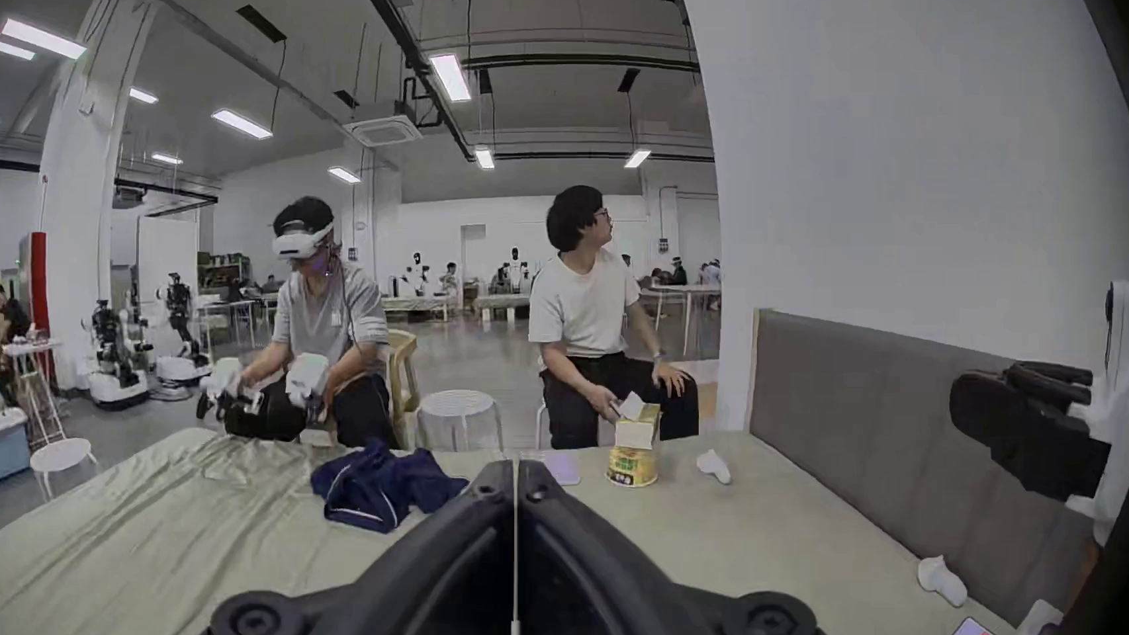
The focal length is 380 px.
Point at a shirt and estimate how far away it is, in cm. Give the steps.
Position in the image: (577, 313)
Edges: (533, 286), (624, 312)
Size in pixels = √((624 − 533)² + (312 − 286)²) = 95 px
True size ≈ 38.6 cm
Distance = focal length × true size / size in pixels = 380 × 38.6 / 95 = 154.4 cm
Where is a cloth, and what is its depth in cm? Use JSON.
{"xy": [370, 489], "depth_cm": 68.7}
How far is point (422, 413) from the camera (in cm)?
142.4
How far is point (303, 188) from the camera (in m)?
9.239
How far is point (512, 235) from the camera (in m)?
9.355
